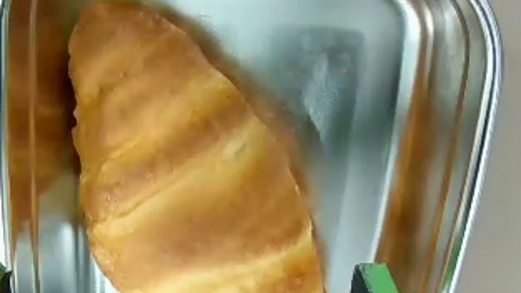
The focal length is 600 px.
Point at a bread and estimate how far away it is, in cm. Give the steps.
Location: (192, 195)
Edge pixels: (85, 217), (293, 175)
Apparent size = sqrt((293 - 85)^2 + (217 - 175)^2) = 212 px
Real size ≈ 6.2 cm
Distance = focal length * real size / apparent size = 600 * 6.2 / 212 = 17.5 cm
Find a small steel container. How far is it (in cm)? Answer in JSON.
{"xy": [362, 29], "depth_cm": 17.9}
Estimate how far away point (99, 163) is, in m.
0.17
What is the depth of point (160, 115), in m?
0.17
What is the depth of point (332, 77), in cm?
18.6
